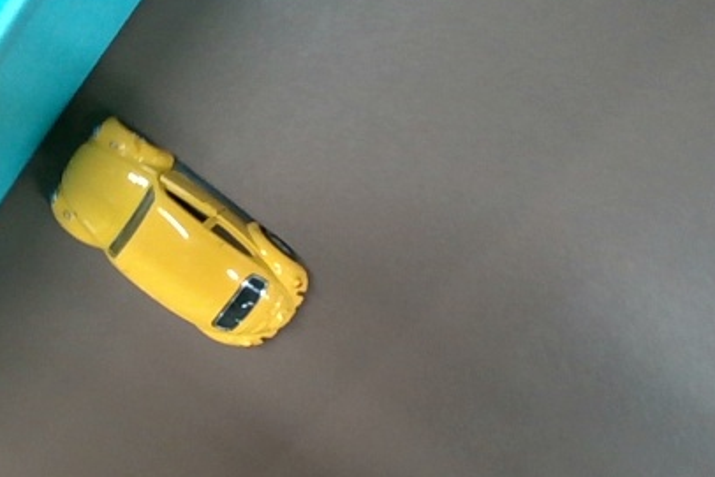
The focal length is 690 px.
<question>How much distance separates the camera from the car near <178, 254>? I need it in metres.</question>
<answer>0.257 m</answer>
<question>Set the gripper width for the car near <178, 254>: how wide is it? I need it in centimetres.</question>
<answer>4.9 cm</answer>
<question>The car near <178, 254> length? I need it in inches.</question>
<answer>4.2 in</answer>
